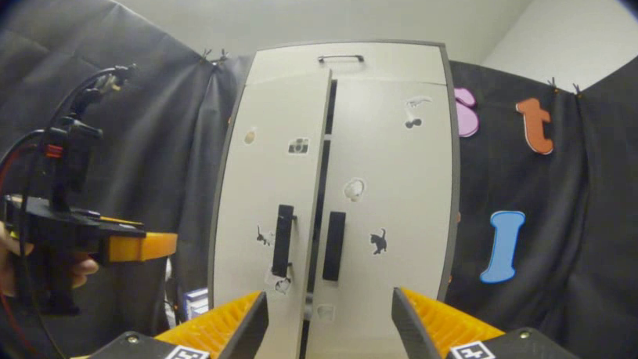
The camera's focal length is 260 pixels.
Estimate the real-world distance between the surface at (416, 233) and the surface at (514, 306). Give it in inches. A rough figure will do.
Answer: around 30 inches
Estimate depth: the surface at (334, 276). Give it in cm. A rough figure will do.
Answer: around 47 centimeters
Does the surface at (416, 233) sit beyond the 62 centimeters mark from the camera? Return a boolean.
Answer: false
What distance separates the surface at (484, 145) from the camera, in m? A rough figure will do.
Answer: around 0.78 meters
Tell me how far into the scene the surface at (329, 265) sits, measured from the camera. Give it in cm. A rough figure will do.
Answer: around 47 centimeters
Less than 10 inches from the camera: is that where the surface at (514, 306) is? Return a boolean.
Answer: false
